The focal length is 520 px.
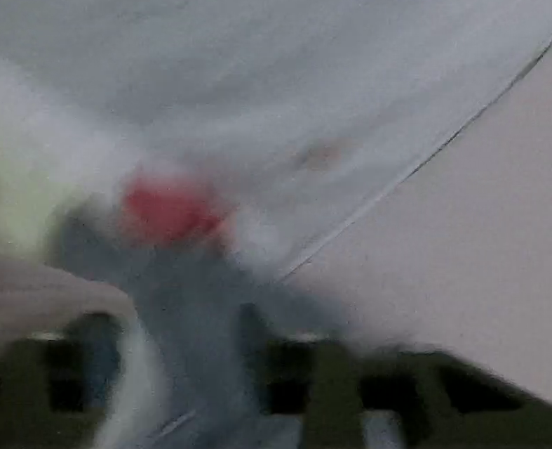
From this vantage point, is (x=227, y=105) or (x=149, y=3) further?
(x=227, y=105)

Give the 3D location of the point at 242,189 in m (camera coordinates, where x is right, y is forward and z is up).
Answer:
(-0.038, 0.602, 0.040)

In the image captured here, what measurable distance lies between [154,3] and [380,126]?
298 mm

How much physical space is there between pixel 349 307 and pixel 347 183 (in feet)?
0.51

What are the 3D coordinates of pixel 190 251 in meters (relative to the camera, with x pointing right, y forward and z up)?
(-0.085, 0.523, -0.028)

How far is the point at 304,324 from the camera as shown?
545mm

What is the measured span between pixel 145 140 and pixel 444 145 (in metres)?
0.37

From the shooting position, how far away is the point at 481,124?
62.3cm

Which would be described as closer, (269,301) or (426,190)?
(269,301)

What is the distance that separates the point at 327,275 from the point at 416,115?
0.24m

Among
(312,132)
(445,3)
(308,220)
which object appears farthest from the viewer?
(308,220)

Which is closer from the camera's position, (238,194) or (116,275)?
(116,275)

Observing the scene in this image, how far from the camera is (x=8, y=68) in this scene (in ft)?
1.32

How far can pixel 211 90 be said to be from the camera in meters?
0.49

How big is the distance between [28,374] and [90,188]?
43.9cm

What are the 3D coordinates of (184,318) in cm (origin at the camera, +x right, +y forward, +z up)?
(-7.9, 45.7, -8.4)

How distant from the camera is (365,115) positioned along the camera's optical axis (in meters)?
0.57

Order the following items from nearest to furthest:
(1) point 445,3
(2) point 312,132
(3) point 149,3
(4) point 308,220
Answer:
(3) point 149,3
(1) point 445,3
(2) point 312,132
(4) point 308,220

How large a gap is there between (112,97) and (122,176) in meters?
0.09

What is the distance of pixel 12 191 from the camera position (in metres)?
0.39

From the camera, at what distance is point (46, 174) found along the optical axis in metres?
0.44

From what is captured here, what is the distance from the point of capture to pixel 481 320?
1.790 feet

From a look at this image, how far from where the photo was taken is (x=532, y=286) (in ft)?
1.71
